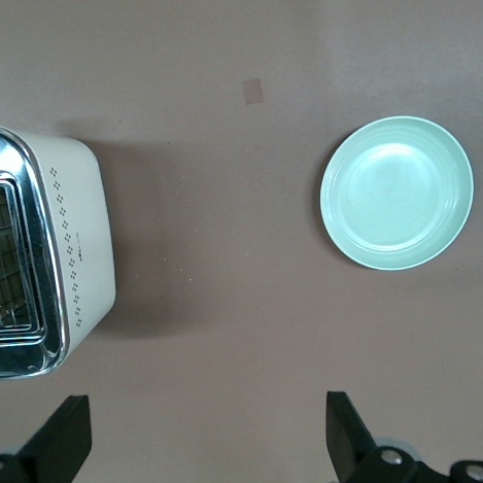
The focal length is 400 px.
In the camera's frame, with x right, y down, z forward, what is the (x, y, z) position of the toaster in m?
(-0.193, -0.053, 0.360)

